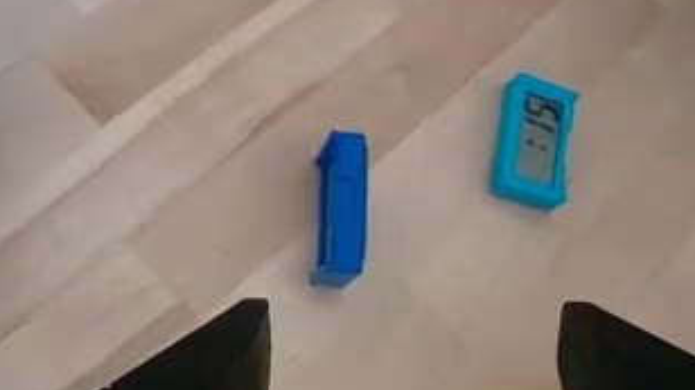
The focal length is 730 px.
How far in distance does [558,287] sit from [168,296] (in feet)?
0.62

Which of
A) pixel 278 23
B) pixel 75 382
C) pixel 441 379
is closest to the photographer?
pixel 75 382

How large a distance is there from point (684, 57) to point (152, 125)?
30.3 centimetres

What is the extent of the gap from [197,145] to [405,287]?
117 mm

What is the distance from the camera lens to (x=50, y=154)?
12.52 inches

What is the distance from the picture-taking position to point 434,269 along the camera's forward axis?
1.143 ft

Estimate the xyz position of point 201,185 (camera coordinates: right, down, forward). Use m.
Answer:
(-0.066, -0.004, 0.331)

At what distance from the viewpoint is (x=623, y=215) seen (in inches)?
15.10

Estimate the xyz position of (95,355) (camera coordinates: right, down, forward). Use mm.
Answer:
(-104, 66, 300)

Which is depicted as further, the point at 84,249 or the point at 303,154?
the point at 303,154

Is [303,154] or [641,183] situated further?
[641,183]

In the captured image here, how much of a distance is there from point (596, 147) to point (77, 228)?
0.867 feet

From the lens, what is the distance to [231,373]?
82mm

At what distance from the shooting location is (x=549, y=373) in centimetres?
34.8

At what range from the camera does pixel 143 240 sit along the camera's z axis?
0.32 metres

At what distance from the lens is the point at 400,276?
343 mm

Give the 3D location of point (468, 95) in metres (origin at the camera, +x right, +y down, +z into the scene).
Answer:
(0.062, -0.051, 0.380)

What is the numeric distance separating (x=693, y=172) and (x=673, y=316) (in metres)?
0.08

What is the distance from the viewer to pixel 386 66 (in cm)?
37.3

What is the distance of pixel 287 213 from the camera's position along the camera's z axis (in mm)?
338

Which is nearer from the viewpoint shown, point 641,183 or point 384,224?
point 384,224

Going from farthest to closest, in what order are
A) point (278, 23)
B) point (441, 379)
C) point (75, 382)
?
point (278, 23), point (441, 379), point (75, 382)
